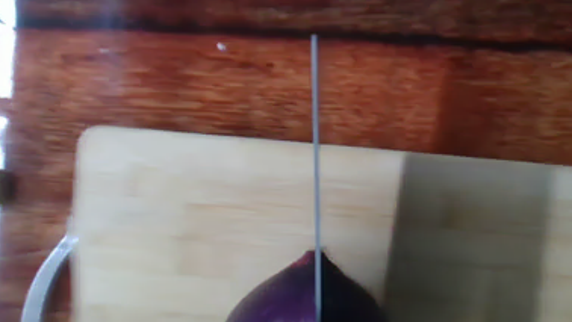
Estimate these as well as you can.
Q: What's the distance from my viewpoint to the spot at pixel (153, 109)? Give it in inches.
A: Estimated at 14.5 in.
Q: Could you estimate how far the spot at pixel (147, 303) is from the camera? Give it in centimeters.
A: I'd estimate 35.7 cm.
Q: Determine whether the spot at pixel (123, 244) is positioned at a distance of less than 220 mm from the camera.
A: Nope
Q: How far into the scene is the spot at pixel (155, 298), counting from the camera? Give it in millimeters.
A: It's roughly 357 mm from the lens.
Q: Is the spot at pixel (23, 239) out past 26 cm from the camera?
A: Yep
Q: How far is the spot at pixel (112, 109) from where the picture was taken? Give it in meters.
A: The spot at pixel (112, 109) sits about 0.373 m away.
